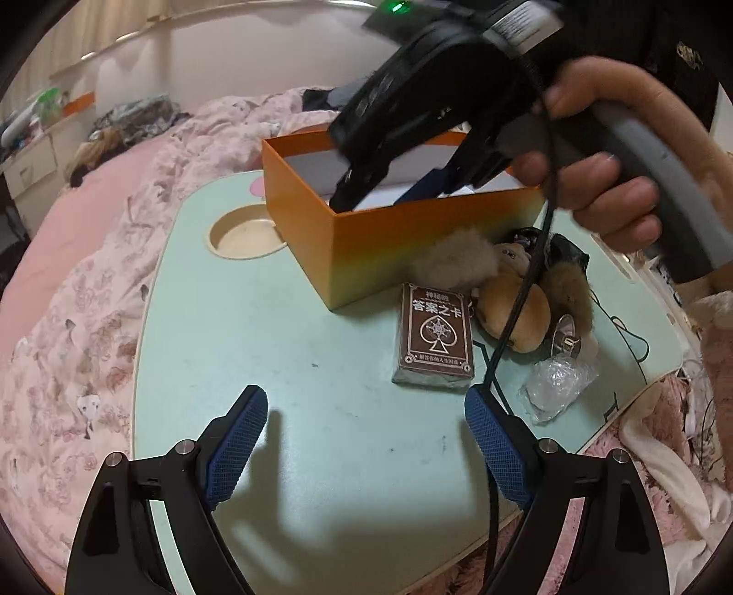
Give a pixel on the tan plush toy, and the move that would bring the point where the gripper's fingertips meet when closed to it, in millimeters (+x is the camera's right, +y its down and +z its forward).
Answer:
(533,322), offset (99, -29, 15)

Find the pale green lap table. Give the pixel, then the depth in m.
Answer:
(321,412), 0.127 m

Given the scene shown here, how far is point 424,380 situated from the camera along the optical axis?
0.449ft

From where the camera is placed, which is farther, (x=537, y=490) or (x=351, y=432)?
(x=351, y=432)

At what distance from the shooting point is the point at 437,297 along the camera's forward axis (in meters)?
0.154

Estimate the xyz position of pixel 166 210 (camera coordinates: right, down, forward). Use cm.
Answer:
(-32.4, -16.6, 35.5)

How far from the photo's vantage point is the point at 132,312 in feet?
0.865

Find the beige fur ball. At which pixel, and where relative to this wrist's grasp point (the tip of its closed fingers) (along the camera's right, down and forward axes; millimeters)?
(458,261), offset (55, -64, 26)

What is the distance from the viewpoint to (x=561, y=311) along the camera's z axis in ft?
0.520

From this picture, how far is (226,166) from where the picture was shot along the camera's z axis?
426 millimetres

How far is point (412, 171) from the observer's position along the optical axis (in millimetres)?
277

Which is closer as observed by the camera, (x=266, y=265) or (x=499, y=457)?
(x=499, y=457)

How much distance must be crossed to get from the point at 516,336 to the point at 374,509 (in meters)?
0.118

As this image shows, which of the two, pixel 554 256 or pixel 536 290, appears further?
pixel 554 256

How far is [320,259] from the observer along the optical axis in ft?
0.480

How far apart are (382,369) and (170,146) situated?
32.51 inches

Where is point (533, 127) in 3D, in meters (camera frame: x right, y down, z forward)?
(0.069, -0.075, 0.081)

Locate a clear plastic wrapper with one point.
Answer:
(557, 385)

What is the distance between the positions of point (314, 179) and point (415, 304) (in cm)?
14.4

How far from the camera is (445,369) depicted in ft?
0.426

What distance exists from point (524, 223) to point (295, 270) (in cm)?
20.6
